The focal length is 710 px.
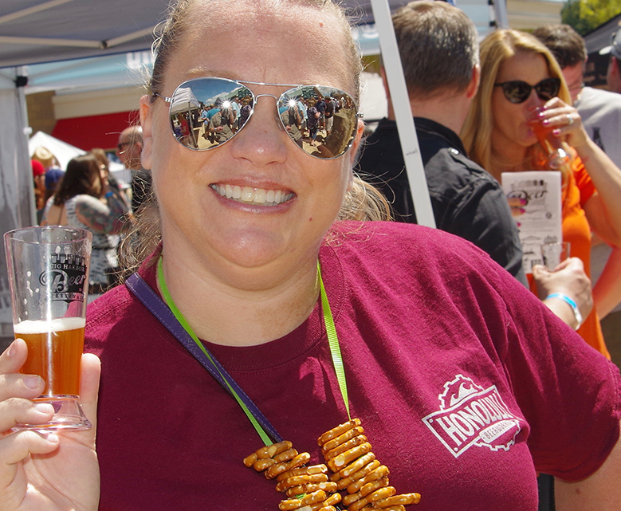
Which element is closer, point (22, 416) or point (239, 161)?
point (22, 416)

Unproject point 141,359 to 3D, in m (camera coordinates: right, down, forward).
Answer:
(-0.30, 0.18, 1.25)

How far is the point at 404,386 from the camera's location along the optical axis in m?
1.34

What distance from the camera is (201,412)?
3.96 ft

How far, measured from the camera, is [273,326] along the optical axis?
1.38 metres

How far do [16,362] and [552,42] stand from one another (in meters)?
3.61

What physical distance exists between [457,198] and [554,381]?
846 mm

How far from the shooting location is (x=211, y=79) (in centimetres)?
132

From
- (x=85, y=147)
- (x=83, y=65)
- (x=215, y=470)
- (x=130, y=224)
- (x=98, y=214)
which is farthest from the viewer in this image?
(x=85, y=147)

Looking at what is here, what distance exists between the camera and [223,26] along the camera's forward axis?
136cm

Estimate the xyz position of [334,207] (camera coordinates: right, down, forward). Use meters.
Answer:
(0.05, -0.10, 1.42)

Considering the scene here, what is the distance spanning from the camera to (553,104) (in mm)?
2719

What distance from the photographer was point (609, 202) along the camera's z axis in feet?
9.09

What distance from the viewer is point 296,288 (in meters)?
1.43

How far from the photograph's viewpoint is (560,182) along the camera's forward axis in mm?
2524

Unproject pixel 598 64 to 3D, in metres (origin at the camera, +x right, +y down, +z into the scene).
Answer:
(3.57, -2.37, 8.67)

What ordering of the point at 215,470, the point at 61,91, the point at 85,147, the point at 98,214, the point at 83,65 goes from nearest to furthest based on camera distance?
the point at 215,470 < the point at 98,214 < the point at 83,65 < the point at 61,91 < the point at 85,147

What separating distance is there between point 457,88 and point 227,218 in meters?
1.52

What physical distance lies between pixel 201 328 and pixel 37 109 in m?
16.4

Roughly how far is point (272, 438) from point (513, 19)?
28.5 m

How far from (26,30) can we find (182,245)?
414cm

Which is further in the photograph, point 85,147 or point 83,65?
point 85,147

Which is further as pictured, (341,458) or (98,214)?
(98,214)
